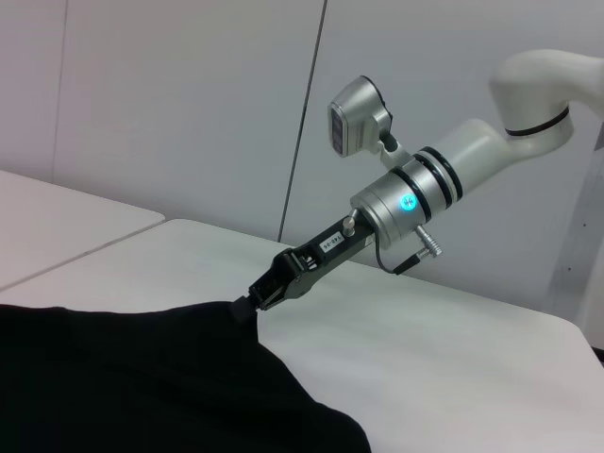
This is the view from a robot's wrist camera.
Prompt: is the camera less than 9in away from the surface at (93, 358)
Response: no

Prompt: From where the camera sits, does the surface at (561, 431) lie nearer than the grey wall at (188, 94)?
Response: yes

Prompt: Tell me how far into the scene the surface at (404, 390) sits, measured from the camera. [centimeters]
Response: Estimated at 50.2cm.

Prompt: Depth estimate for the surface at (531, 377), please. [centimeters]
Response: Roughly 57.8cm from the viewpoint.

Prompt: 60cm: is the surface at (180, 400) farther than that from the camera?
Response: no

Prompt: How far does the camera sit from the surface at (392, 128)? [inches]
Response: Roughly 32.2in.

